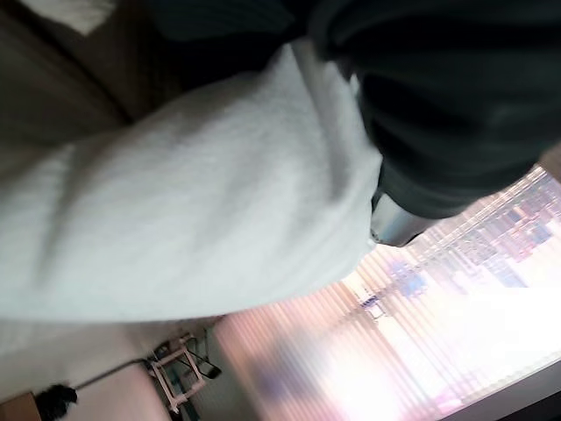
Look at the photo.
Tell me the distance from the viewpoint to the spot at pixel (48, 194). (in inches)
2.9 in from the camera.
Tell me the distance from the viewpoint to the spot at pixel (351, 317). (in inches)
62.2 in from the camera.
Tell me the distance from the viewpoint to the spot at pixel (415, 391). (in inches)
53.2 in from the camera.
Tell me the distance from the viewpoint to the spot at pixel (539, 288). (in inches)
44.1 in from the camera.
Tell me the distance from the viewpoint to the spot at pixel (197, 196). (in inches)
3.4 in from the camera.
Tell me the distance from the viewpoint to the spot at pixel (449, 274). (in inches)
51.9 in from the camera.
